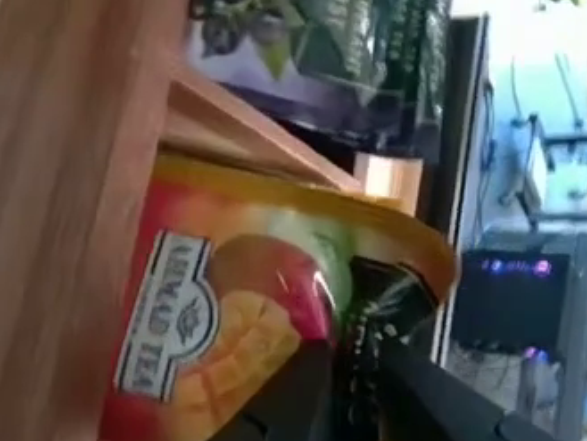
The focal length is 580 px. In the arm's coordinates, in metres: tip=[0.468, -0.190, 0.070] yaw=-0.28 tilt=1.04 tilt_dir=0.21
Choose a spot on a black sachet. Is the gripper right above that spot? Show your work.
Black sachet: at (323, 13)
Spot straight below the gripper: (120, 343)
Error right in the picture: about 0.015 m
Error up in the picture: about 0.078 m
Picture right, in the arm's axes = (cos(yaw), sin(yaw)) = (cos(-0.28), sin(-0.28)) = (0.961, -0.276)
Picture up, in the arm's axes = (-sin(yaw), cos(yaw)) = (0.276, 0.961)
Move = error right * picture right + error up * picture up = 0.015 * (0.961, -0.276) + 0.078 * (0.276, 0.961) = (0.036, 0.071) m
New position = tip + move = (0.468, -0.190) + (0.036, 0.071) = (0.504, -0.119) m
Length of the move = sqrt(0.036^2 + 0.071^2) = 0.080 m
Lined up (within 0.02 m)? 0.080 >= 0.02, so no
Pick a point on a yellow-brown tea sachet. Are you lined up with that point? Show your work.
Yellow-brown tea sachet: at (227, 322)
Spot straight below the gripper: (120, 343)
Error right in the picture: about -0.016 m (measured in the arm's xy plane; from this camera angle, the point appears right of the landing spot)
Error up in the picture: about 0.007 m
Picture right, in the arm's axes = (cos(yaw), sin(yaw)) = (cos(-0.28), sin(-0.28)) = (0.961, -0.276)
Picture up, in the arm's axes = (-sin(yaw), cos(yaw)) = (0.276, 0.961)
Move = error right * picture right + error up * picture up = -0.016 * (0.961, -0.276) + 0.007 * (0.276, 0.961) = (-0.013, 0.011) m
New position = tip + move = (0.468, -0.190) + (-0.013, 0.011) = (0.455, -0.179) m
Length of the move = sqrt((-0.013)^2 + 0.011^2) = 0.017 m
Lined up (within 0.02 m)? 0.017 < 0.02, so yes
